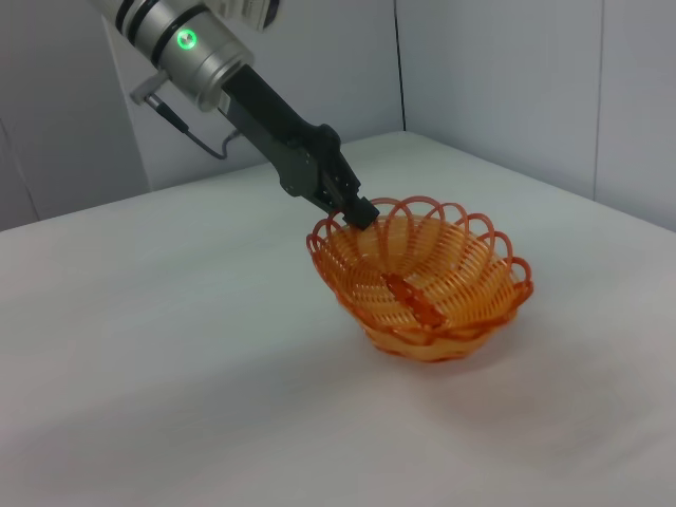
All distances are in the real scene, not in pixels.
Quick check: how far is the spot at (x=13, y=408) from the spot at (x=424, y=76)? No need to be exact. Around 0.68 metres.
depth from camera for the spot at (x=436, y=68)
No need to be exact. Around 0.89 metres.
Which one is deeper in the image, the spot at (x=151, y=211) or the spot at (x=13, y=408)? The spot at (x=151, y=211).
